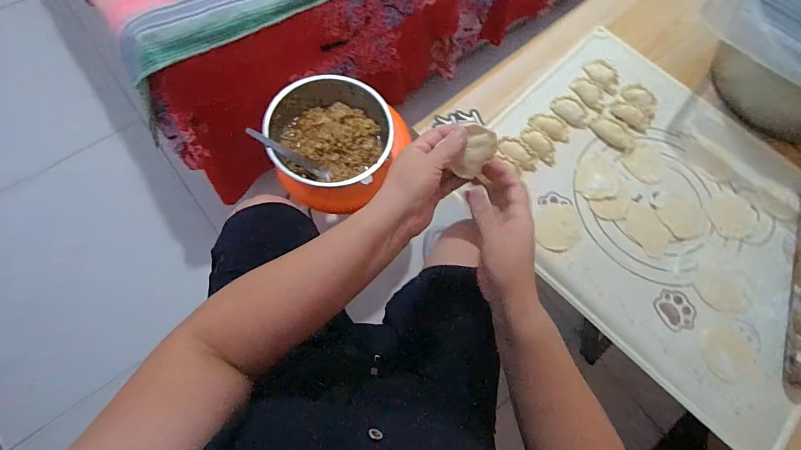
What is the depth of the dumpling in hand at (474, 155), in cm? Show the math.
Opposite edges: (483, 126), (467, 180)
True size ≈ 5.8 cm
Size in the image = √((483 - 467)² + (180 - 126)²) = 56 px
Focal length ≈ 380 px
Distance from the camera = focal length · true size / size in the image = 380 · 5.8 / 56 = 39.4 cm
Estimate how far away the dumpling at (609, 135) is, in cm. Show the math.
Opposite edges: (592, 119), (633, 148)
True size ≈ 7.1 cm
Size in the image = √((633 - 592)² + (148 - 119)²) = 50 px
Distance from the camera = focal length · true size / size in the image = 380 · 7.1 / 50 = 54.0 cm
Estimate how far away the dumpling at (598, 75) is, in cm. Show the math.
Opposite edges: (583, 66), (617, 91)
True size ≈ 6.4 cm
Size in the image = √((617 - 583)² + (91 - 66)²) = 42 px
Distance from the camera = focal length · true size / size in the image = 380 · 6.4 / 42 = 57.9 cm
